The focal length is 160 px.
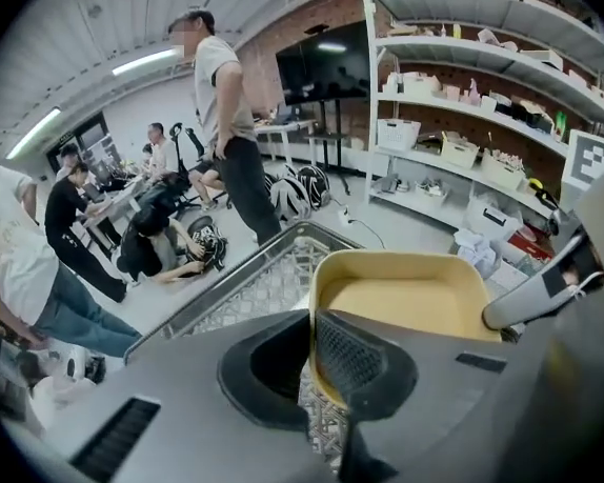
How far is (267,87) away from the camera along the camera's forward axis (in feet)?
6.803

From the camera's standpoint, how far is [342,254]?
13.5cm

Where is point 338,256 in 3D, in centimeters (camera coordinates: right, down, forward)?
(3.2, 1.3, 13.6)

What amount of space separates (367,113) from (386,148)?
2.825 feet

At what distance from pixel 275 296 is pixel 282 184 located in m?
1.126

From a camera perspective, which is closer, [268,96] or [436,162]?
[436,162]

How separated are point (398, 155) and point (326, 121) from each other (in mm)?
1300

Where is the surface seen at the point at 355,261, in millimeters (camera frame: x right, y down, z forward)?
(48, 18, 138)

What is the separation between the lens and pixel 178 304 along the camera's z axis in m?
1.022

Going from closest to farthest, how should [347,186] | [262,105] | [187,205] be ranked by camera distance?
[347,186] < [187,205] < [262,105]

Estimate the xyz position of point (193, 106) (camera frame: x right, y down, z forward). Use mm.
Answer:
(-2831, -3367, 2790)

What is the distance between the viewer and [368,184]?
1361 millimetres

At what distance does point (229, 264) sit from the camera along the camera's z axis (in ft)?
4.044

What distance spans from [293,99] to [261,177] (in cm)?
155.3

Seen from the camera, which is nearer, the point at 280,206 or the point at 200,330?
the point at 200,330

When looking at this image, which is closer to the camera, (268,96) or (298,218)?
(298,218)

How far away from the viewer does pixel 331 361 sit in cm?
8.2

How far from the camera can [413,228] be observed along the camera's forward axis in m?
1.195

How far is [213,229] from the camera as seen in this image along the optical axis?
1.326 m

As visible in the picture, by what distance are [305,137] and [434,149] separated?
132.5 cm

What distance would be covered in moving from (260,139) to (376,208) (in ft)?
9.483

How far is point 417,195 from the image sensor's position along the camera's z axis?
3.681ft

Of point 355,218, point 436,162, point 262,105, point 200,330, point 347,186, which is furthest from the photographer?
point 262,105
